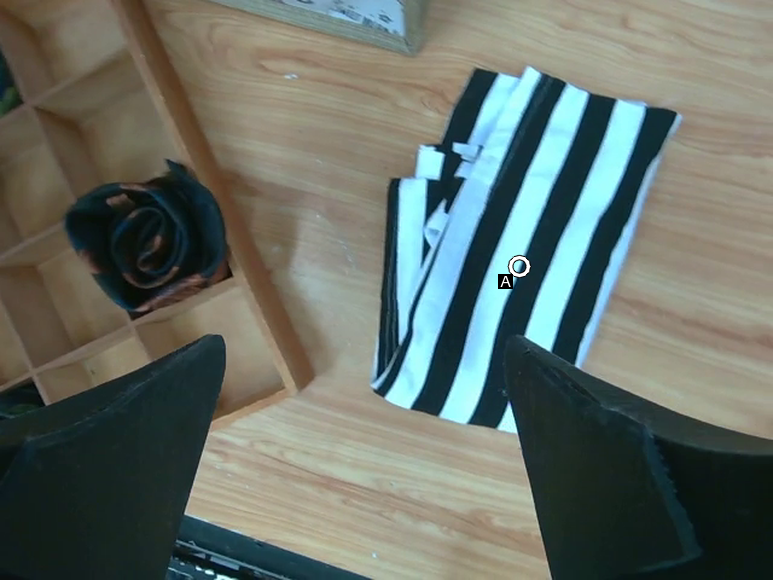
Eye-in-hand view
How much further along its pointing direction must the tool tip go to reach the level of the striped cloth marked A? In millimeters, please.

129

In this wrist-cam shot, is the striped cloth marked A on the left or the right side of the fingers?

right

